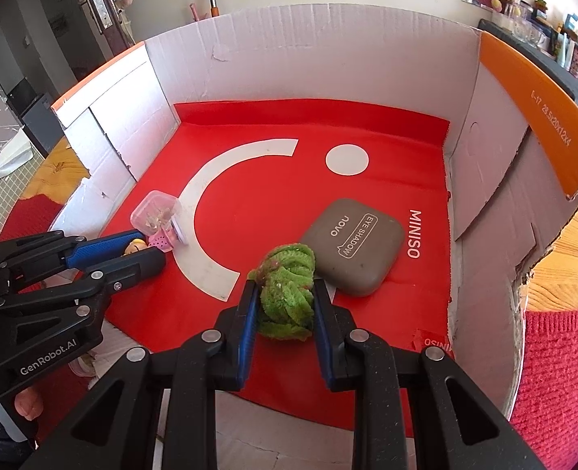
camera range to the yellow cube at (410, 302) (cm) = not visible
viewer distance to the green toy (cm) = 10.4
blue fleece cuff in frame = N
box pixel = (317, 54)
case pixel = (354, 245)
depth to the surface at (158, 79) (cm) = 18.8
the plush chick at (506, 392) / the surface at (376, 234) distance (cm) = not found
